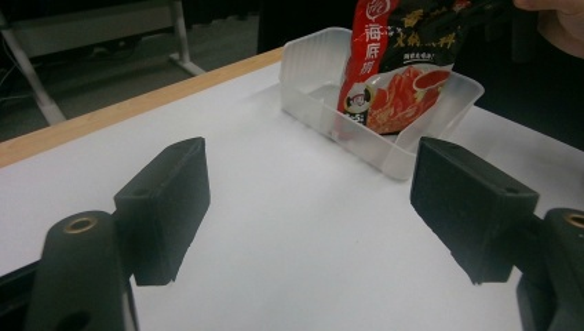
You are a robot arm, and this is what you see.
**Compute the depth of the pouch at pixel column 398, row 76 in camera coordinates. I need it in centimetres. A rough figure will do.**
36 centimetres

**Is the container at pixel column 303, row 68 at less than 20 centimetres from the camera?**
no

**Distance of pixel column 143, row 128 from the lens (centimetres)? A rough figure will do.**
39 centimetres

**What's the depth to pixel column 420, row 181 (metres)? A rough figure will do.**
0.10 metres

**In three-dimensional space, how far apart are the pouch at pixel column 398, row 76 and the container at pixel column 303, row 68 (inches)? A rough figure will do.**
6 inches

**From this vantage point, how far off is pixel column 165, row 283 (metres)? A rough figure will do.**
0.08 metres

